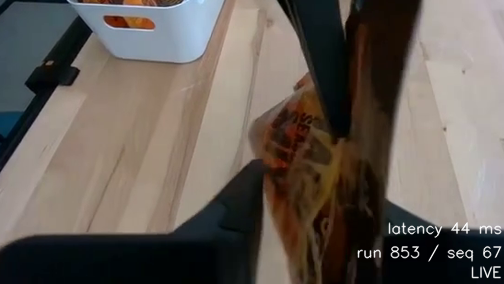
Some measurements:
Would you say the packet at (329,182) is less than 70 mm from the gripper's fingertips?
yes

